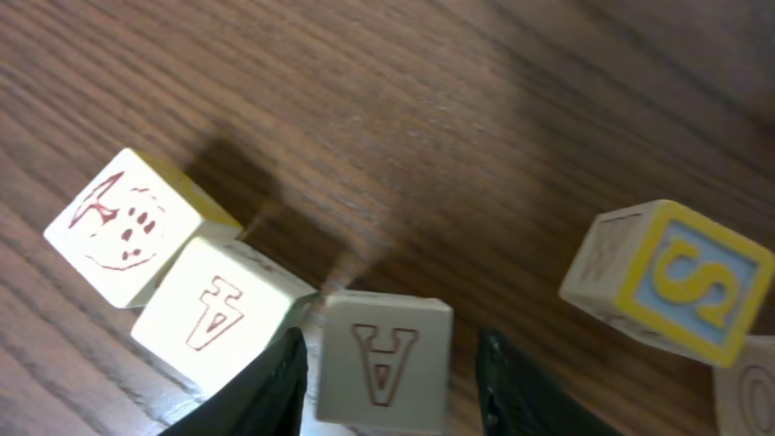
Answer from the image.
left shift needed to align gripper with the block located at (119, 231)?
yes
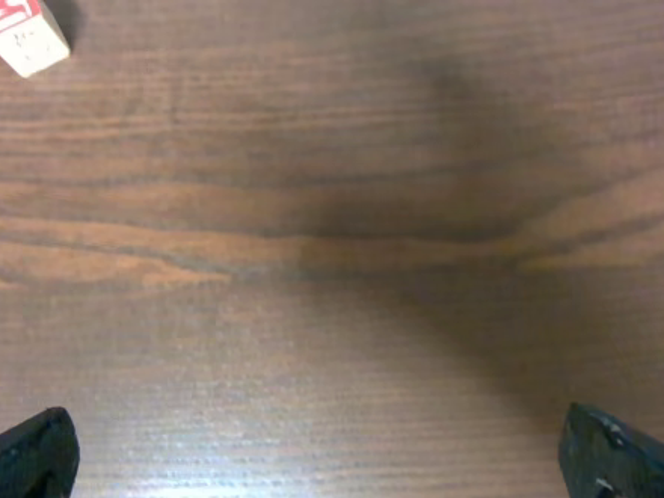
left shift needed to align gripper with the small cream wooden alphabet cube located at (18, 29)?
yes
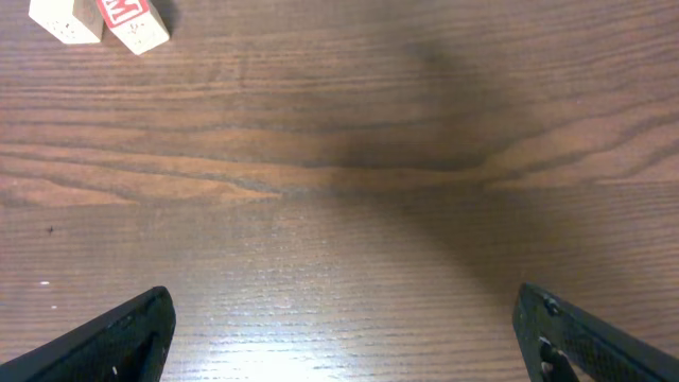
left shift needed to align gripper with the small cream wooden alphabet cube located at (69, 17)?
yes
